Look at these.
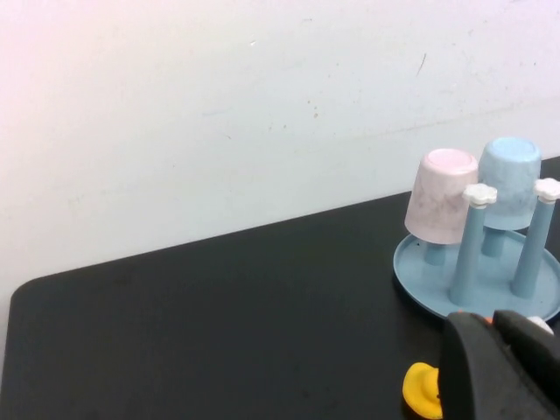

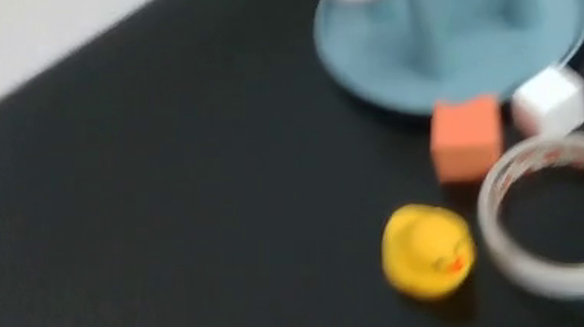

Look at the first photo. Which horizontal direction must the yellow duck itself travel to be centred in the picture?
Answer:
left
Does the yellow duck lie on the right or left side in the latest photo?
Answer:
right
